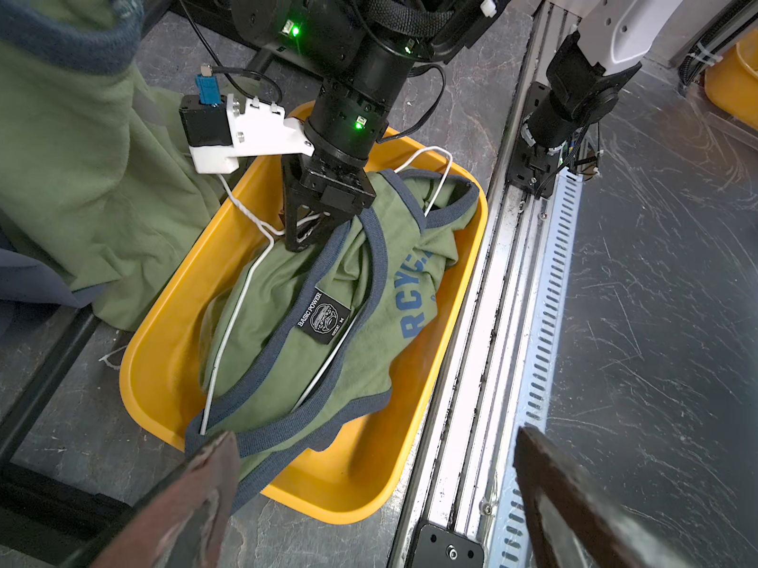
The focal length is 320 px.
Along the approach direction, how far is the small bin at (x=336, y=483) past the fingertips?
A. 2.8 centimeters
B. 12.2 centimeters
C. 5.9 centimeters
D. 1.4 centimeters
B
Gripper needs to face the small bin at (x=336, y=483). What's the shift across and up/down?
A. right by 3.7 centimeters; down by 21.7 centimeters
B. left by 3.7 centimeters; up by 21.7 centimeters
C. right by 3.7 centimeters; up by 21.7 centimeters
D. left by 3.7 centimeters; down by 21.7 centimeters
D
